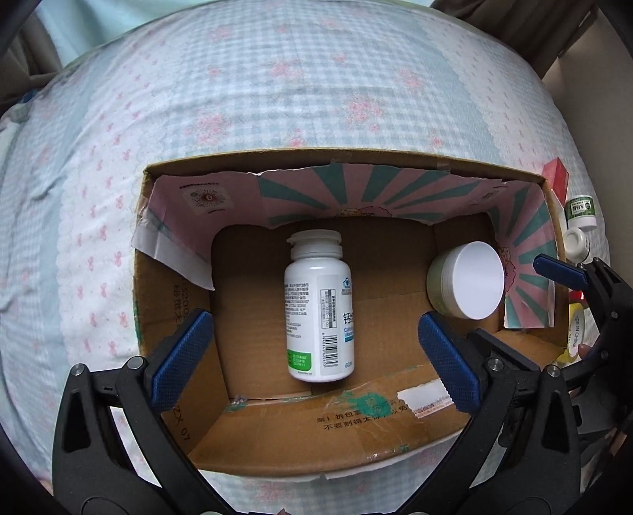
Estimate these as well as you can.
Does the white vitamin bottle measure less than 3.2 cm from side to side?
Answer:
No
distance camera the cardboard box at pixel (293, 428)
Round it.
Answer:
12 cm
